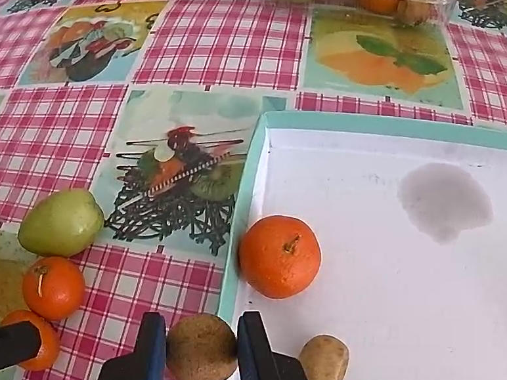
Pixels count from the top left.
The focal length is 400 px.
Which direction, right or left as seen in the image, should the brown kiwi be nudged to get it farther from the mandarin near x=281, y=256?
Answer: left
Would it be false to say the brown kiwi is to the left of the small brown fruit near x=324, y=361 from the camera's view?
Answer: no
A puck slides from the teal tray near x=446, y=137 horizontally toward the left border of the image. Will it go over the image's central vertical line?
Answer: yes
